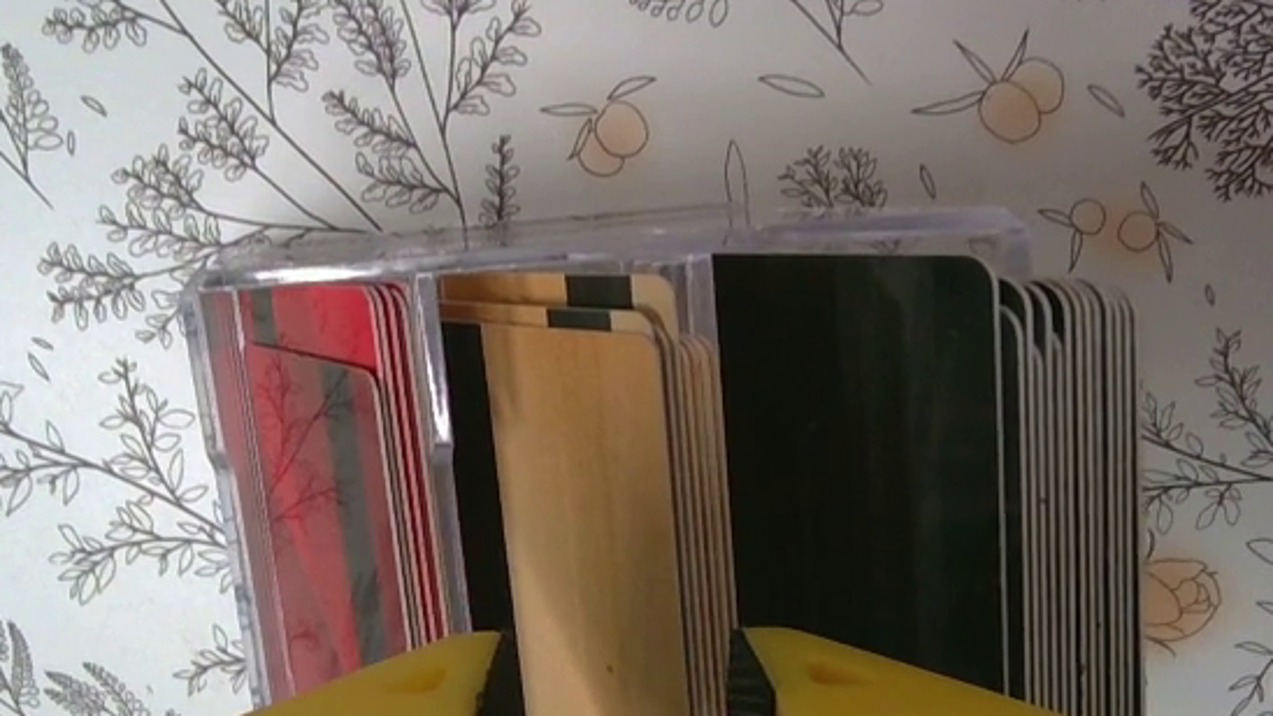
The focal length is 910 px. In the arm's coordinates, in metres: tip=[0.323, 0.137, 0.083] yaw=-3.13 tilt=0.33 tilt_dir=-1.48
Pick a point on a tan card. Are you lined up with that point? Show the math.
Tan card: pixel (595, 538)
Spot straight below the gripper: (626, 619)
Offset right in the image ≈ -0.003 m
Offset up in the image ≈ 0.008 m
Image right, in the arm's axes = (cos(yaw), sin(yaw)) = (cos(-3.13), sin(-3.13)) = (-1.000, -0.012)
Image up, in the arm's axes = (-sin(yaw), cos(yaw)) = (0.012, -1.000)
Move = offset right × image right + offset up × image up = -0.003 × (-1.000, -0.012) + 0.008 × (0.012, -1.000) = (0.003, -0.008) m
New position = tip + move = (0.323, 0.137) + (0.003, -0.008) = (0.326, 0.129) m
Distance to move = √(0.003² + (-0.008)²) = 0.009 m
Lined up (within 0.02 m)? 0.009 < 0.02, so yes
